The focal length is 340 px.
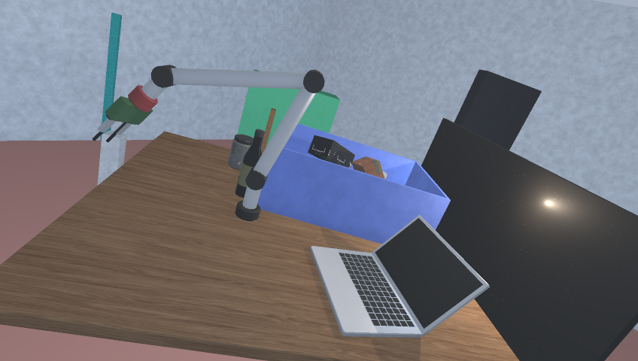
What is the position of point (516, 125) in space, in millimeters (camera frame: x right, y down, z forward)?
(1506, -416, 2560)

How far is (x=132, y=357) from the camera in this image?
4.557 ft

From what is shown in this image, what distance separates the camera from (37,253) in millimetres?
652

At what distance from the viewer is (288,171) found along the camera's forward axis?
1043 mm

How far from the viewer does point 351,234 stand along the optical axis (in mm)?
1124

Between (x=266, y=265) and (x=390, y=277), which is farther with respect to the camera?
(x=390, y=277)

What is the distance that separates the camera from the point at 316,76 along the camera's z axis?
2.796 ft

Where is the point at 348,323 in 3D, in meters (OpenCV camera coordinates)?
(0.065, 0.311, 0.729)

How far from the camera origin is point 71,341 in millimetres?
1369

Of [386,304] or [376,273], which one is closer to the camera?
[386,304]

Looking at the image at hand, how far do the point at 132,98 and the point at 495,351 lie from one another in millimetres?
1122

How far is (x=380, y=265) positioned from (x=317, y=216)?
0.839 feet

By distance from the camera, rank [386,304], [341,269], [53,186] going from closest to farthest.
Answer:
[386,304], [341,269], [53,186]

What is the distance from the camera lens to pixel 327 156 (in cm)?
115.4

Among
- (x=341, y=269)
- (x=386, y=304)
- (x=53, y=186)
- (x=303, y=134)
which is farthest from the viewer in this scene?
(x=53, y=186)

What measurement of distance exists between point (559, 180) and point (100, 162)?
221.7cm

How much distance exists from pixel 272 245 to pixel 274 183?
0.21m

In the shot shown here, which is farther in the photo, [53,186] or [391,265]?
[53,186]

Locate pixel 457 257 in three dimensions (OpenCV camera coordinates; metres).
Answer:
(0.350, 0.195, 0.847)

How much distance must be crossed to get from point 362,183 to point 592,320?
63.9 cm

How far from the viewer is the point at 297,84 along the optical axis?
2.861 ft

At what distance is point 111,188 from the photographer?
93.2 cm

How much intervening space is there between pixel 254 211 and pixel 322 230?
235 millimetres
